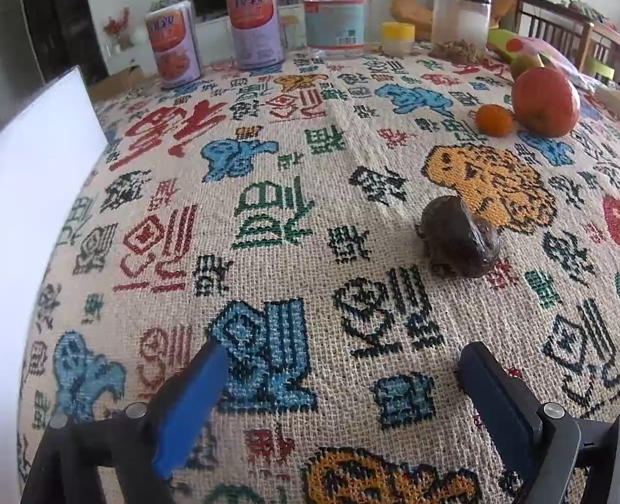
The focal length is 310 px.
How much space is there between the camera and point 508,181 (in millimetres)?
169

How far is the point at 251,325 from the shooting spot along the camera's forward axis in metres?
0.126

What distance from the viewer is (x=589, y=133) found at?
0.216m

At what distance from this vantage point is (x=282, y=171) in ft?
0.633

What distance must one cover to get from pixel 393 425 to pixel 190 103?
346mm

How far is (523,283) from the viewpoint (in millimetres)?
121

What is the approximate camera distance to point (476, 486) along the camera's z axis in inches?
2.85

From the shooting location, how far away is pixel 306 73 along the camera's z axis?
31.4 cm

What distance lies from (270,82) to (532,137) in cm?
27.4

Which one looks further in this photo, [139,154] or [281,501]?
[139,154]

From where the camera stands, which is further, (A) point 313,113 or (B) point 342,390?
(A) point 313,113

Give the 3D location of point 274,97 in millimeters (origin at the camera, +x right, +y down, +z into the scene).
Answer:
(-37, -150, 274)

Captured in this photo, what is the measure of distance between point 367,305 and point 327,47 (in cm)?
35.0

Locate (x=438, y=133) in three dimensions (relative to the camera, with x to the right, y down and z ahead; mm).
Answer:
(95, -91, 208)

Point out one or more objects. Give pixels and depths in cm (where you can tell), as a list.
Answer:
- big red fruit (546, 101): 17.5 cm
- dark wrinkled round fruit (460, 244): 11.1 cm
- patterned tablecloth (294, 210): 16.7 cm
- clear jar (337, 13)
- clear tub (462, 20)

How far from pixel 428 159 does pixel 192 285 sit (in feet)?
0.532

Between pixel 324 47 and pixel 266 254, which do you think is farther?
pixel 324 47

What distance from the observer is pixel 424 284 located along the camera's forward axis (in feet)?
0.425
